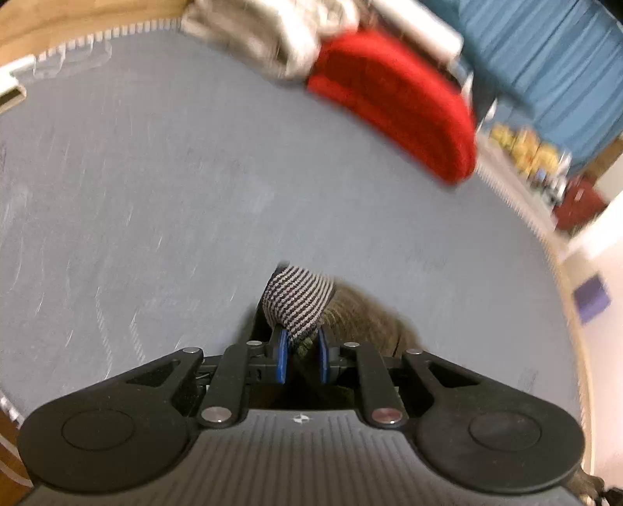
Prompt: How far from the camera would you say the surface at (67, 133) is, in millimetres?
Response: 343mm

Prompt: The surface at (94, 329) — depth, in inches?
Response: 9.5in

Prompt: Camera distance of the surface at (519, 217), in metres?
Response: 1.199m

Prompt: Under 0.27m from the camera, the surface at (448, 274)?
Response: No

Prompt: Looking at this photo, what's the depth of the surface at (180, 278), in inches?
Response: 12.6in

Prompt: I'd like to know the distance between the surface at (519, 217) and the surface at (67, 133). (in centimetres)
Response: 175.3cm

